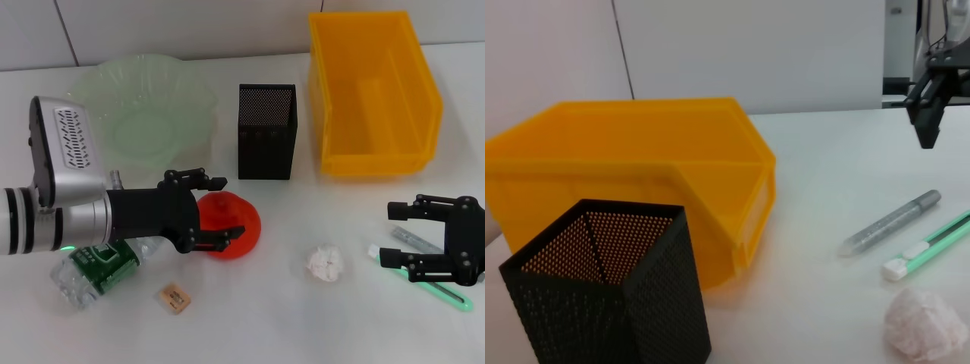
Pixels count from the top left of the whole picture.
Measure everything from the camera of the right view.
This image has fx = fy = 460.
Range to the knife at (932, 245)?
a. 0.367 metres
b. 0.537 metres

a

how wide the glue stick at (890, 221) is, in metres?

0.016 metres

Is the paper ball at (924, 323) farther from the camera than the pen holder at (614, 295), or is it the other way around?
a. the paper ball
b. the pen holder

a

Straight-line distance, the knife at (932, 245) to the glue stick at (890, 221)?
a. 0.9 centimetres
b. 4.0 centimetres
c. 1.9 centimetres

b

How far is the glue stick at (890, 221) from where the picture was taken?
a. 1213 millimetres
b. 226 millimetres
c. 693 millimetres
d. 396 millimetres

d

